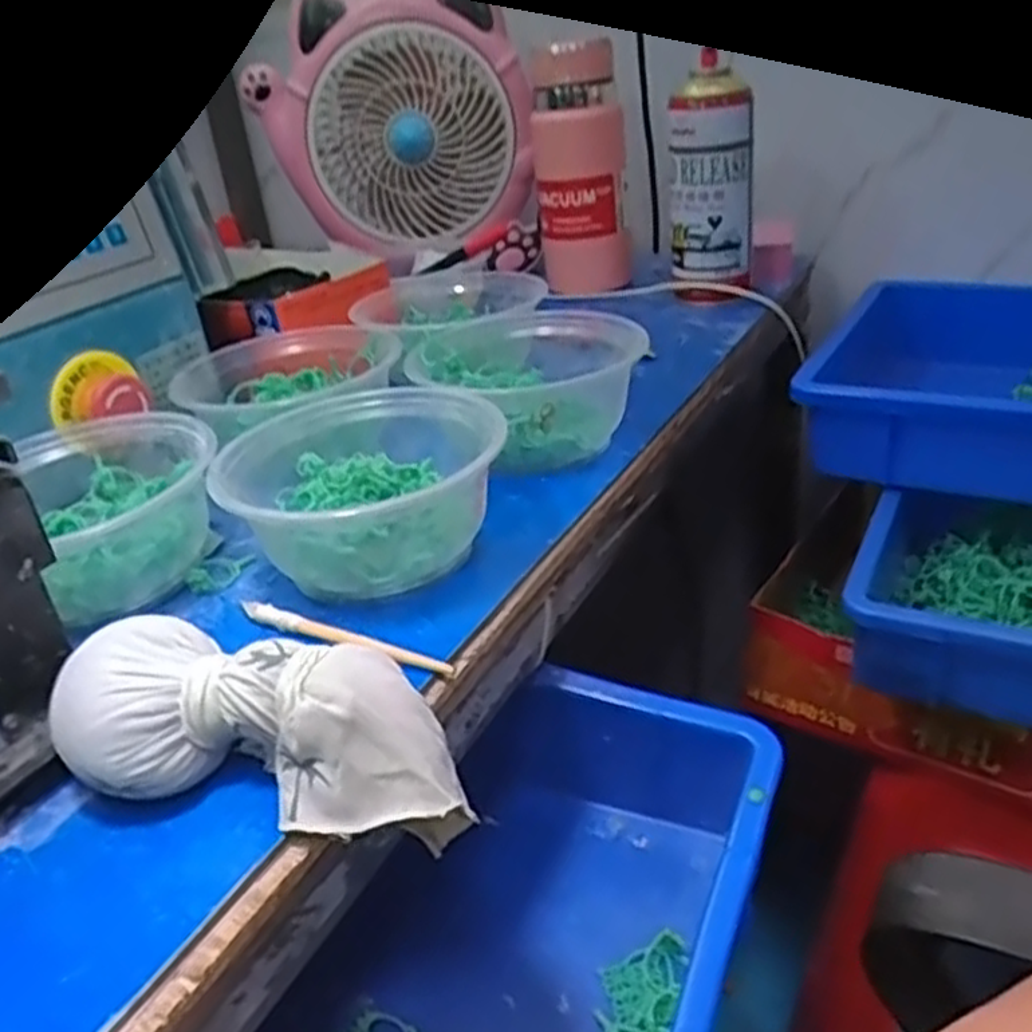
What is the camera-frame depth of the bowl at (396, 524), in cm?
45.0
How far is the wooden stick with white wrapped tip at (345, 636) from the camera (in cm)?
38.5
